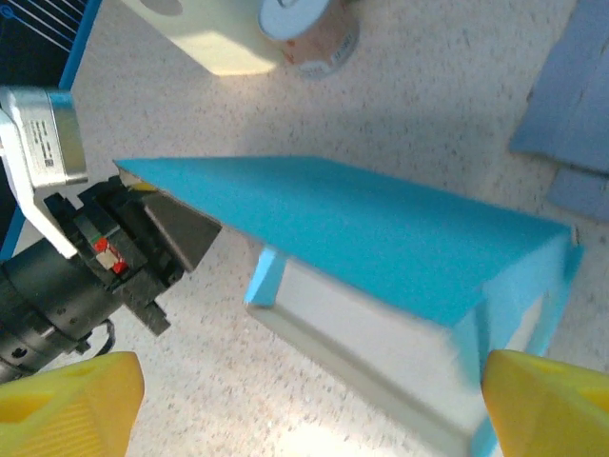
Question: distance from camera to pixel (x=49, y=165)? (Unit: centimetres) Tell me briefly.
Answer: Approximately 16.8 cm.

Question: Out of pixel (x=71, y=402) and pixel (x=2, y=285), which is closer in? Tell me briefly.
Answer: Pixel (x=71, y=402) sits closer.

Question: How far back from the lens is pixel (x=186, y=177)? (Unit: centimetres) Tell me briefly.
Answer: Close to 17.4 cm.

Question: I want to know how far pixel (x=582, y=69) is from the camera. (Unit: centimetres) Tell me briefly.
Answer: 24.2 cm or so.

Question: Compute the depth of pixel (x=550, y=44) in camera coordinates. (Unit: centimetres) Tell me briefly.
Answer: 27.0 cm.

